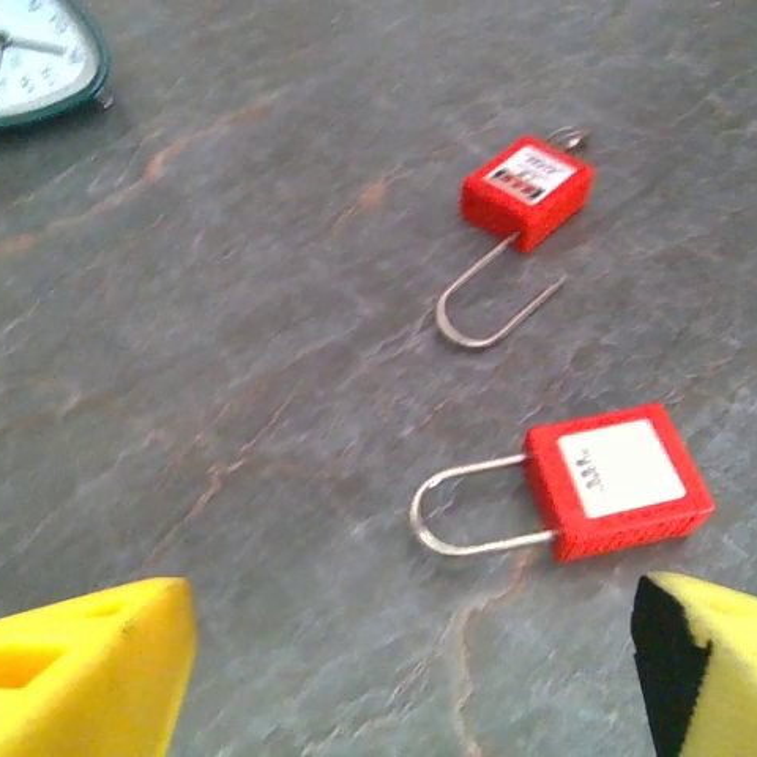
Which of the thin shackle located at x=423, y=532 or the dark green alarm clock survives longer if the picture is cropped upward from its bottom? the dark green alarm clock
If the thin shackle and the dark green alarm clock traded places in a tray, with the thin shackle moving to where the dark green alarm clock is, which way in the image would the thin shackle move, left or right? left
Sorting objects by depth in ascending order, with depth measured from the camera, which comes last, the dark green alarm clock or the thin shackle? the dark green alarm clock
From the camera's view, to catch the dark green alarm clock before it topples sideways into the red block located at x=524, y=193, put the support on its left or right side? right
As the wrist camera sees it, which direction, left or right, takes the gripper away from contact with the red padlock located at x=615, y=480? left
If a tool must reach the red padlock from the side facing the thin shackle, is that right or left, from the camera's view? left
